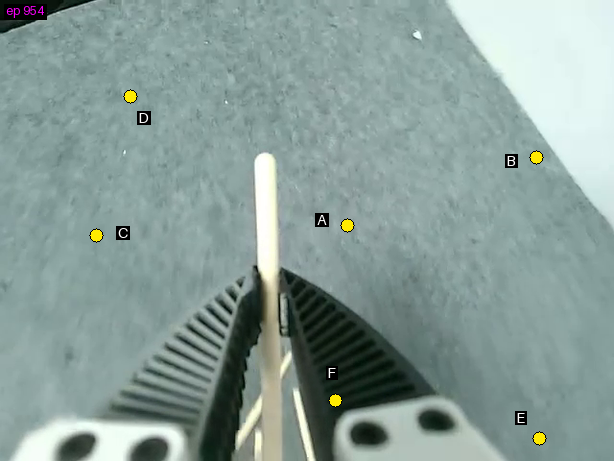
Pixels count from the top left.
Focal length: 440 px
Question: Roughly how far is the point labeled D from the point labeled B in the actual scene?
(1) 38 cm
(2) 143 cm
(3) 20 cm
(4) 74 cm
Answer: 1

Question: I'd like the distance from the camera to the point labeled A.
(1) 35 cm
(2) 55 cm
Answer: 1

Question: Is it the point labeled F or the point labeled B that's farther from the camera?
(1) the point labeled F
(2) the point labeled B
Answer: 2

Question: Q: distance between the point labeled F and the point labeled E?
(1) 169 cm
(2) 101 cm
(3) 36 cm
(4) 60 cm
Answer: 3

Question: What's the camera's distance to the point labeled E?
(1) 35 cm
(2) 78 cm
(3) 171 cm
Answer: 1

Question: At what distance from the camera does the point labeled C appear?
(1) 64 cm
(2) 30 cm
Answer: 2

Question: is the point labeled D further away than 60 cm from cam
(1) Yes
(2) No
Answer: 2

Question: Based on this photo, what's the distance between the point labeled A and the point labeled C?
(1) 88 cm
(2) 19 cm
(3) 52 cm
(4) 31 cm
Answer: 2

